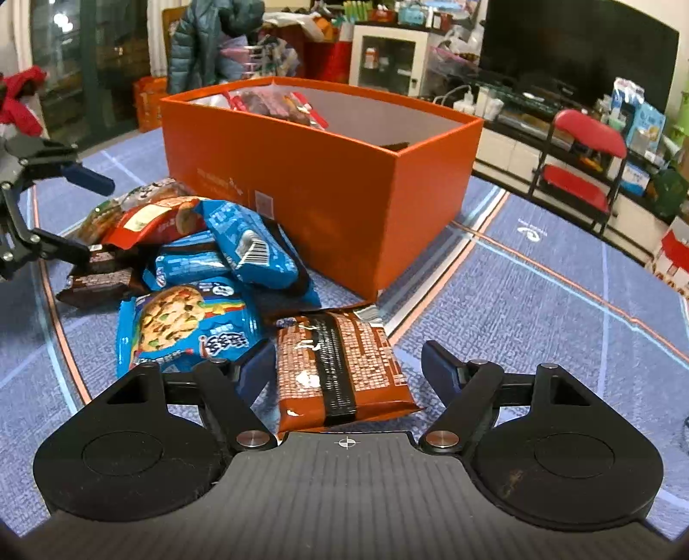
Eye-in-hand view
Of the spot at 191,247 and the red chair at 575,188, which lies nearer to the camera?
the spot at 191,247
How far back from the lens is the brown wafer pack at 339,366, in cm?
15.2 centimeters
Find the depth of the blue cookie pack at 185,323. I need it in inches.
6.3 inches
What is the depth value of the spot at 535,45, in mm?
1107 millimeters
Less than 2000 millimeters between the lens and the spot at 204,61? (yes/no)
yes
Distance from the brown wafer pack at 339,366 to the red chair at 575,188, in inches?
43.6 inches
